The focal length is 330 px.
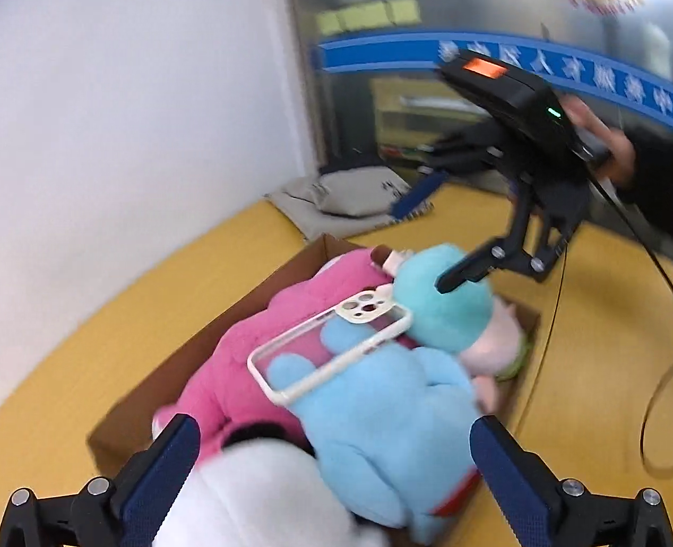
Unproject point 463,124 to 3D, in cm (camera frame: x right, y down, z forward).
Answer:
(34.8, -42.6, 80.1)

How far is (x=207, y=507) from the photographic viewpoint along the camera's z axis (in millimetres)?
161

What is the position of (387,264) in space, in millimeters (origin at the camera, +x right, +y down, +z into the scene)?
(58, -11, 372)

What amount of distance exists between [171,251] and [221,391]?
0.581 m

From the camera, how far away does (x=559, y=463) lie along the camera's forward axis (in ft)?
0.858

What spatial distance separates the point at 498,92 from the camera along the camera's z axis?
0.484ft

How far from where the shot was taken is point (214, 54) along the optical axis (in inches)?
26.42

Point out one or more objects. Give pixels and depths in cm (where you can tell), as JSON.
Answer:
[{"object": "grey folded cloth", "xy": [345, 197], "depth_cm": 74.9}, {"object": "cardboard box", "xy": [254, 294], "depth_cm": 44.6}, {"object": "clear phone case", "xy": [334, 347]}, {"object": "white plush", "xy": [261, 540], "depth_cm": 14.6}, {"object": "pink plush", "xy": [220, 380], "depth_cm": 31.2}, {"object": "yellow table", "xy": [595, 358], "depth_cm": 36.2}]

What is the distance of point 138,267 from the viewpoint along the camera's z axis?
698 millimetres

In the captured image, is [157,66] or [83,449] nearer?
[83,449]

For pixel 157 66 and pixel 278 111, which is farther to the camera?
pixel 278 111

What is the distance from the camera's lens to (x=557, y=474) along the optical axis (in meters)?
0.251

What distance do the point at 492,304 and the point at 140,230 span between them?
74.2 cm

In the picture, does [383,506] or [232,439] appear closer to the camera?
[383,506]

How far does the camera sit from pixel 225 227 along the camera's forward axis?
843mm

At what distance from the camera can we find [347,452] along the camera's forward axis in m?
0.225

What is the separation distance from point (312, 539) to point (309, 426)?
103 millimetres

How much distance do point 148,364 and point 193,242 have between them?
416mm
